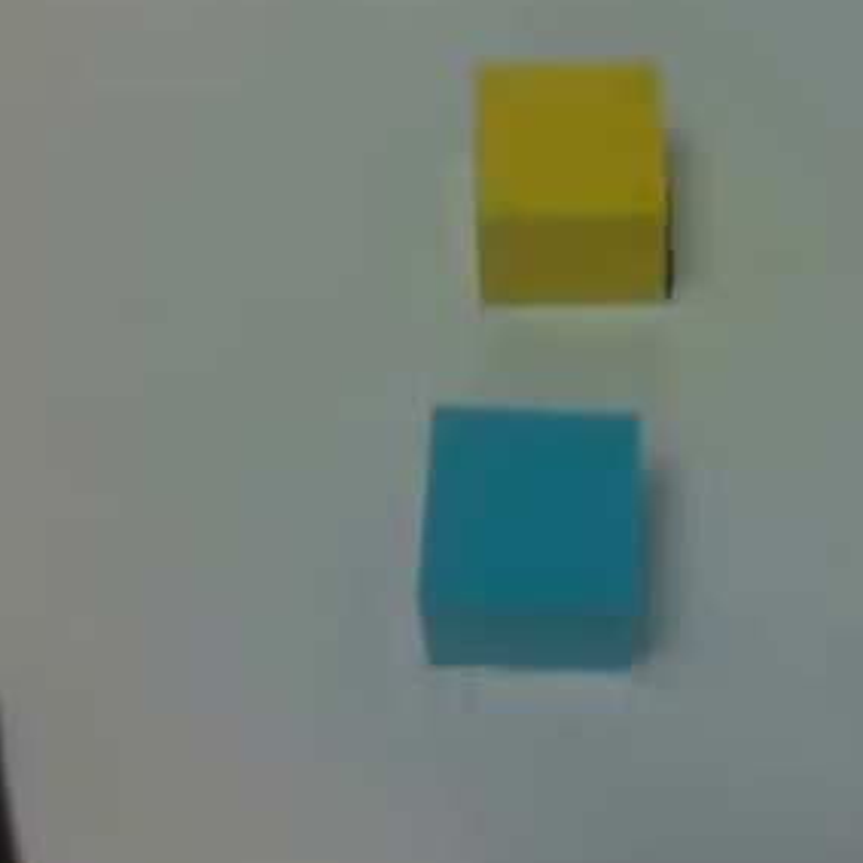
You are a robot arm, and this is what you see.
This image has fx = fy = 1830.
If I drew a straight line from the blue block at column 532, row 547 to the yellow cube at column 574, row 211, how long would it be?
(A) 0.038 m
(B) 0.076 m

B

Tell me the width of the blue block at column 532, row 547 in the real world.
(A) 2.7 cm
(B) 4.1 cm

B

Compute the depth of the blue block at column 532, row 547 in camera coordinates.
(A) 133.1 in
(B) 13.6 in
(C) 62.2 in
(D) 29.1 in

B

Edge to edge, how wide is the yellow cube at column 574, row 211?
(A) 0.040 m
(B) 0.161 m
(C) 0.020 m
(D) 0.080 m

A

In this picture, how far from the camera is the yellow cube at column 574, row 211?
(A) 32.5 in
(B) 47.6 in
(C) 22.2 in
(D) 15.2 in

D

